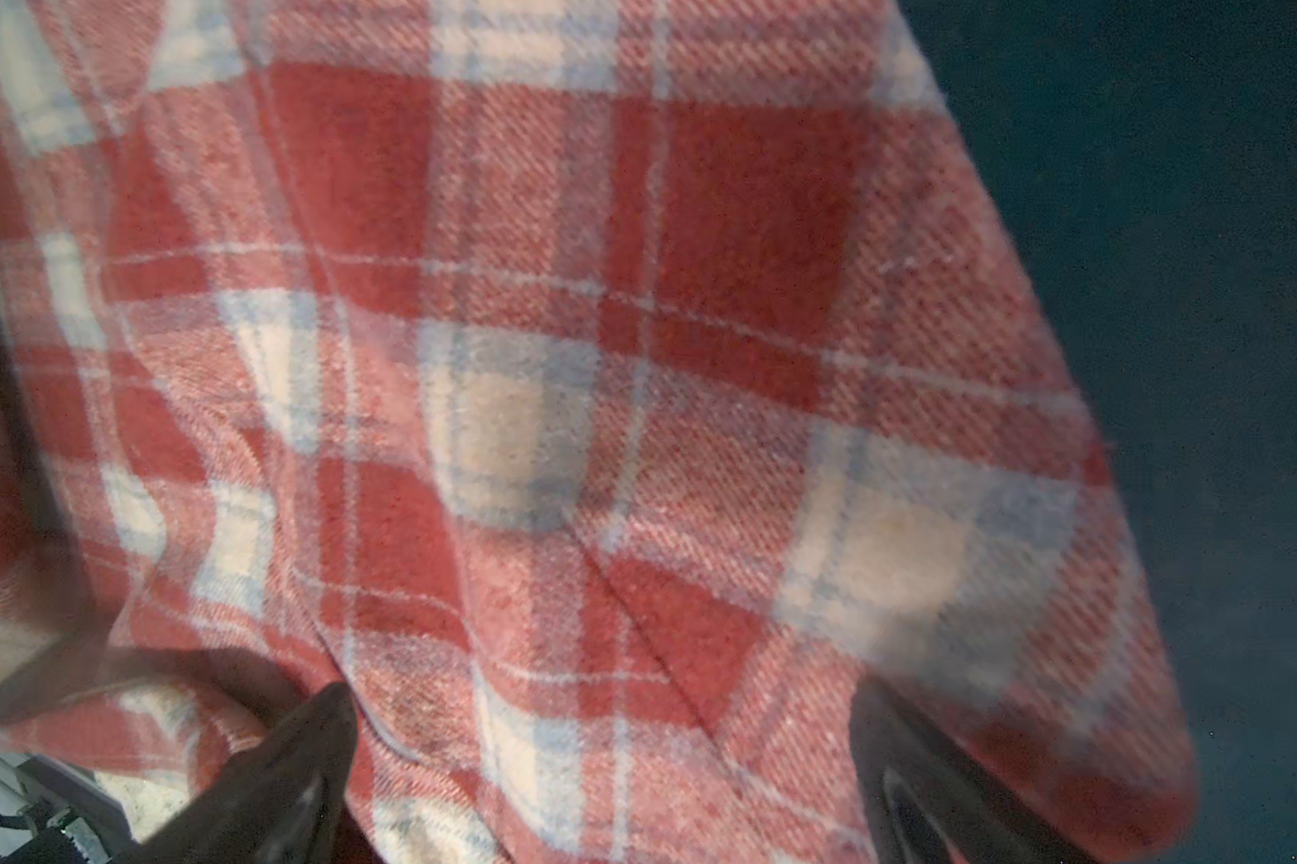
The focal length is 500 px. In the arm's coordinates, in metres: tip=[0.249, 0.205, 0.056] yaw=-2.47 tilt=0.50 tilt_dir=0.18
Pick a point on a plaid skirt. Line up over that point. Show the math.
Plaid skirt: pixel (563, 378)
Where the gripper would land: (643, 619)
Gap right in the image ~ -0.016 m
Gap up in the image ~ 0.055 m
Image right, in the arm's axes = (cos(yaw), sin(yaw)) = (cos(-2.47), sin(-2.47)) = (-0.783, -0.622)
Image up, in the arm's axes = (-sin(yaw), cos(yaw)) = (0.622, -0.783)
Move = gap right * image right + gap up * image up = -0.016 * (-0.783, -0.622) + 0.055 * (0.622, -0.783) = (0.047, -0.033) m
Goal = tip + move = (0.249, 0.205) + (0.047, -0.033) = (0.296, 0.172) m
Length of the move = sqrt(0.047**2 + (-0.033)**2) = 0.057 m
Lined up before moving (within 0.02 m)? 0.057 >= 0.02, so no
